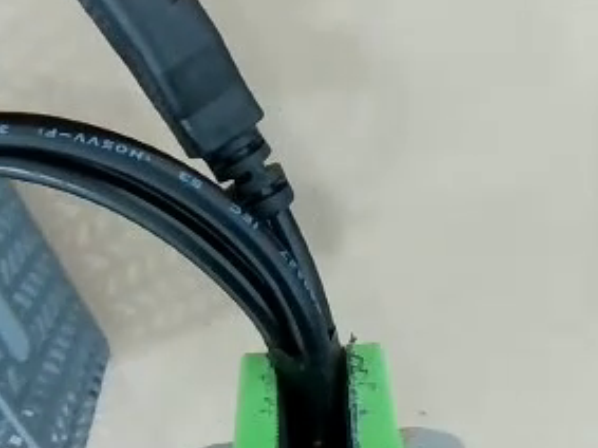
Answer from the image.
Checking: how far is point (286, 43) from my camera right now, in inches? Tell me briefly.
Point (286, 43) is at a depth of 14.3 in.
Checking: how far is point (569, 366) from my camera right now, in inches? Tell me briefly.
Point (569, 366) is at a depth of 17.2 in.
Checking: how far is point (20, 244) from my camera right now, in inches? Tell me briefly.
Point (20, 244) is at a depth of 14.7 in.
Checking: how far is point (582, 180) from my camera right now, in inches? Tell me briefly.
Point (582, 180) is at a depth of 15.4 in.
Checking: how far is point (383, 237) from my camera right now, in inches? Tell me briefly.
Point (383, 237) is at a depth of 15.9 in.
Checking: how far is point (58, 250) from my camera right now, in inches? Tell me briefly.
Point (58, 250) is at a depth of 16.0 in.
